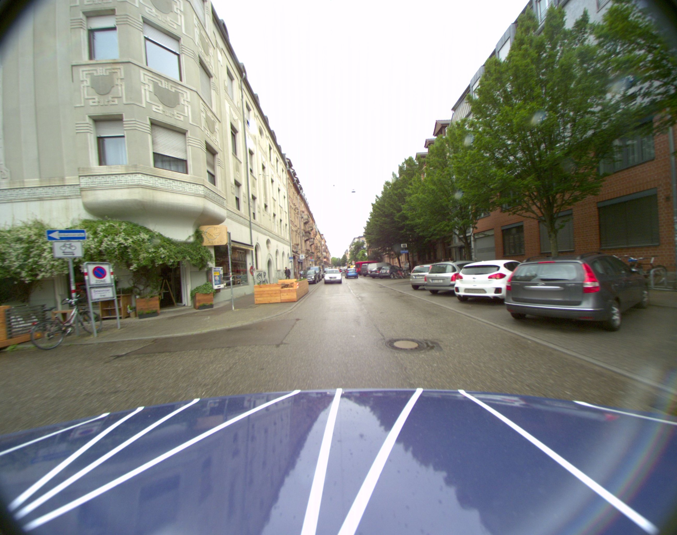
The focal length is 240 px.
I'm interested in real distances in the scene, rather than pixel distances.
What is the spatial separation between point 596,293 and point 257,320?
8.42m

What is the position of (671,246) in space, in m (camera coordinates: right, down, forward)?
(13.77, -0.99, 9.87)

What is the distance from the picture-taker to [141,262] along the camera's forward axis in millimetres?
8188

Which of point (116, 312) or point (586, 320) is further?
point (116, 312)

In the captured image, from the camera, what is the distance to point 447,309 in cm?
858

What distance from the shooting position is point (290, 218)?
105 feet

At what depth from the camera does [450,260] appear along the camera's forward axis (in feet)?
80.4

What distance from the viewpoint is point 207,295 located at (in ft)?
33.4

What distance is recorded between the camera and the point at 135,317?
8.48 m

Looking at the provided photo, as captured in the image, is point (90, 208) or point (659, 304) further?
point (90, 208)

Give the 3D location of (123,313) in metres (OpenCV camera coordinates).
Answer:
(-7.89, 1.57, 8.66)

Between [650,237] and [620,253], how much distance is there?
4.15 ft

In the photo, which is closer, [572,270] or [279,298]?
[572,270]

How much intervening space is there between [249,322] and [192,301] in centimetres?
416

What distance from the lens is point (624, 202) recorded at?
1135cm

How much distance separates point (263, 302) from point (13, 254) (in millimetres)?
8098

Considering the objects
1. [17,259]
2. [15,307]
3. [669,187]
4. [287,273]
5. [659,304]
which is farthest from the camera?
[287,273]

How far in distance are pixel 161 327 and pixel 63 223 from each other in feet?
19.5

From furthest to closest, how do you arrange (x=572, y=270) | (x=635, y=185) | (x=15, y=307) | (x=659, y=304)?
(x=635, y=185)
(x=15, y=307)
(x=659, y=304)
(x=572, y=270)

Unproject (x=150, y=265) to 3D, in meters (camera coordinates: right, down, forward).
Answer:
(-6.76, -0.17, 8.48)

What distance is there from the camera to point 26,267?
7.89 meters

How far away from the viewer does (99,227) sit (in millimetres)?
8168

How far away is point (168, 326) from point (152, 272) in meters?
2.67
